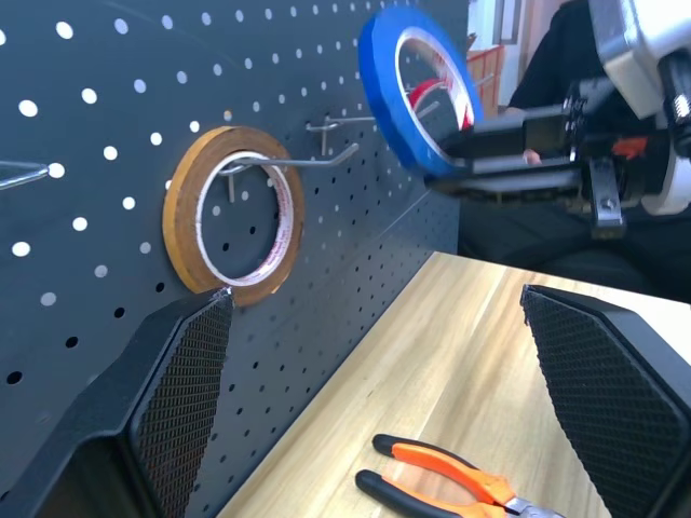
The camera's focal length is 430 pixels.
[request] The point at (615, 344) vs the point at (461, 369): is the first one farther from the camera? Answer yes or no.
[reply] No.
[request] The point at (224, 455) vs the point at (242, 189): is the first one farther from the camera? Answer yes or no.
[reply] Yes.
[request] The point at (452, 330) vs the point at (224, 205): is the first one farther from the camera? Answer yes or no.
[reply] Yes.
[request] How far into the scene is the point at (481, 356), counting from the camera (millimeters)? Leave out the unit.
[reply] 407
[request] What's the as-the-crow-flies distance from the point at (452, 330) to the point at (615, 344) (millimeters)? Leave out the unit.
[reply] 380
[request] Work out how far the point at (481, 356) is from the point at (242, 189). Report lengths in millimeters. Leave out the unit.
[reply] 281
